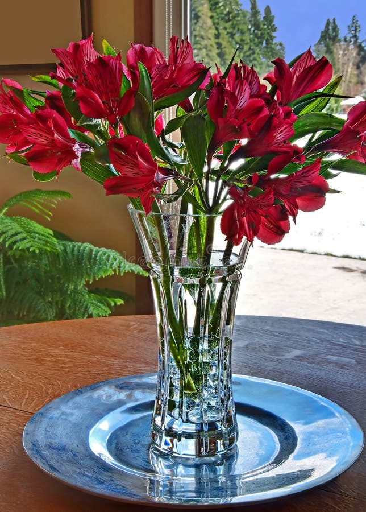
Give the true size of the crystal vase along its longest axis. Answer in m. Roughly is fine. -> 0.22 m
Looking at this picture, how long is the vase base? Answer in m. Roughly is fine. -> 0.08 m
